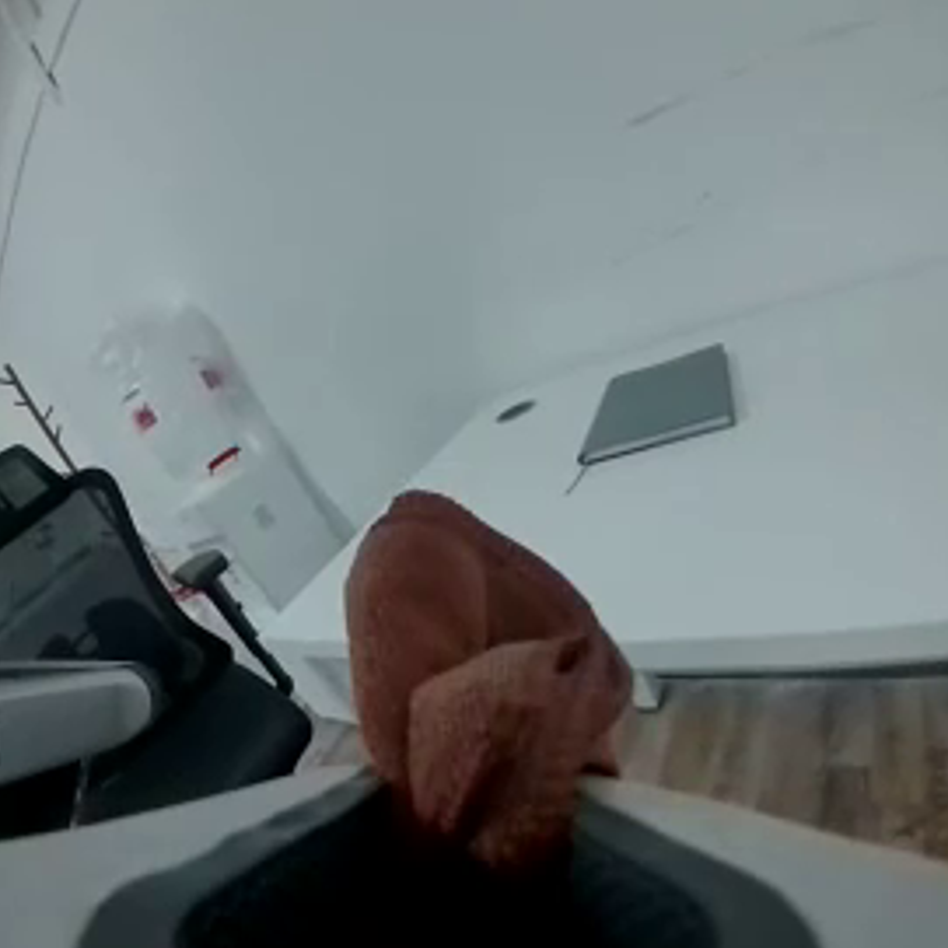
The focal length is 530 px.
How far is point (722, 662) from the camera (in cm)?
28.3
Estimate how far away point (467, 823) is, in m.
0.09
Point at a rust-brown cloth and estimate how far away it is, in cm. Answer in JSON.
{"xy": [467, 676], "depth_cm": 9.7}
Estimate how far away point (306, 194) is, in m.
0.98
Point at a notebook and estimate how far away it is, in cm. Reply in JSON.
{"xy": [662, 400], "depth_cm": 55.1}
